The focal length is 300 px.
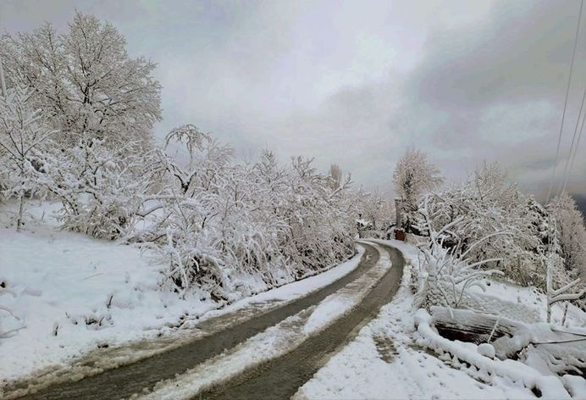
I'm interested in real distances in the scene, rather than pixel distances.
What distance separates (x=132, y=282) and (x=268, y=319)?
3.54 meters

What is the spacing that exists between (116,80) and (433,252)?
1690 centimetres

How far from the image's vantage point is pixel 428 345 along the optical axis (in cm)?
621

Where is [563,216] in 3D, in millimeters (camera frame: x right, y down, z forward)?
(32601, 1990, 36562)

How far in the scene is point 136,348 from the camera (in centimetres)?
541

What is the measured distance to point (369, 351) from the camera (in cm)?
584

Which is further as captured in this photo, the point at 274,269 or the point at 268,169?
the point at 268,169

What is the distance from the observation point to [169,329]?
649 centimetres

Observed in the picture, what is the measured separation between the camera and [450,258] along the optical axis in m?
8.42

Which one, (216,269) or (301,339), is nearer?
(301,339)

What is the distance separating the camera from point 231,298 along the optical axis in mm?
9141

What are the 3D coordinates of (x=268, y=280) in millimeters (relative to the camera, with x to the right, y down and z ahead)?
(-993, 3292, 12484)

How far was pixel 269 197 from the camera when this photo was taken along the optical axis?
14875mm

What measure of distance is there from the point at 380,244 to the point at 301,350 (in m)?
29.0

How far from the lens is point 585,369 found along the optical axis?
4.85 metres

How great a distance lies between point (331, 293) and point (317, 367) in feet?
19.1

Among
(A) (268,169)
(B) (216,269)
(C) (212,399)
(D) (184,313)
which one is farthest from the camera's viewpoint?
(A) (268,169)

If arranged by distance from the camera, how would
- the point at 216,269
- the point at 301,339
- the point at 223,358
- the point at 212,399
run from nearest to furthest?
the point at 212,399 → the point at 223,358 → the point at 301,339 → the point at 216,269

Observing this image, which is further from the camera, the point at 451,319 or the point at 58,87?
the point at 58,87

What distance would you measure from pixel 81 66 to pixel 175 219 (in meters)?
11.4

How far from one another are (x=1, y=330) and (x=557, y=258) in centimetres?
2369

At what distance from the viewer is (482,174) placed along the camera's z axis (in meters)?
24.3

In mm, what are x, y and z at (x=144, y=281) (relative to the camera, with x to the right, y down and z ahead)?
(-3870, 2128, 7902)
